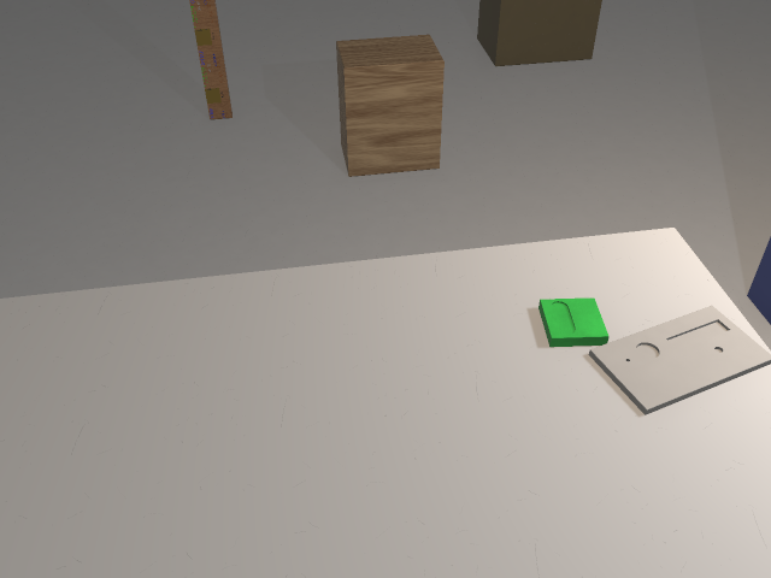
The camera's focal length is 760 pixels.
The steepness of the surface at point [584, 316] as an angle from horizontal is 0 degrees.
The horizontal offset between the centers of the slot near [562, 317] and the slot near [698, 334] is 19 centimeters.
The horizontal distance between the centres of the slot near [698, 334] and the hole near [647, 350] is 8 centimeters.
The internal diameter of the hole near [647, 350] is 3 centimeters.
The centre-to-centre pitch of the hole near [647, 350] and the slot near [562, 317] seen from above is 12 centimeters.
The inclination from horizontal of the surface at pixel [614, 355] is 0 degrees.
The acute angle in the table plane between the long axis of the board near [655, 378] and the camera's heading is 66 degrees.
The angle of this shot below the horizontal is 40 degrees.
